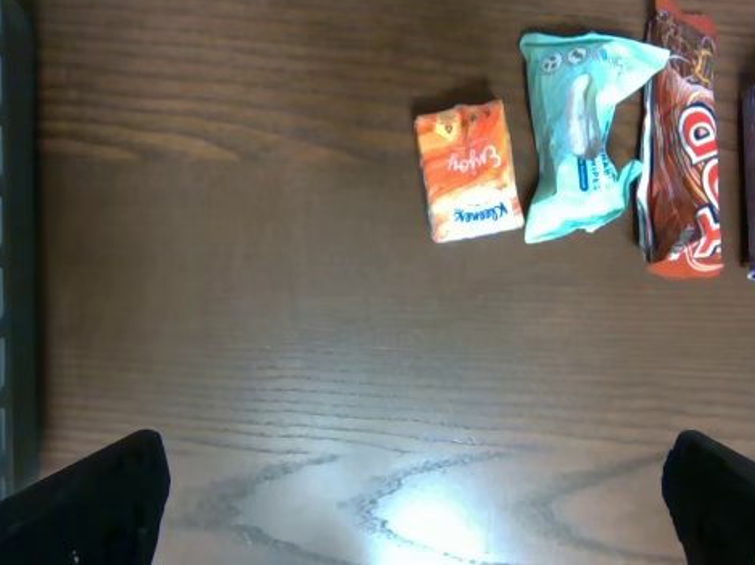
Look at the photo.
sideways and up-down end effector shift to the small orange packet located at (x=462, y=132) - 2.7 cm right, 1.5 cm up.
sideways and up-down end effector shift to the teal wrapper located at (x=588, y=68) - 9.5 cm right, 4.9 cm up.
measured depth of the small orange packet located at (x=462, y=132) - 29.5 cm.
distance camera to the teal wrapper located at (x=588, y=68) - 28.5 cm.
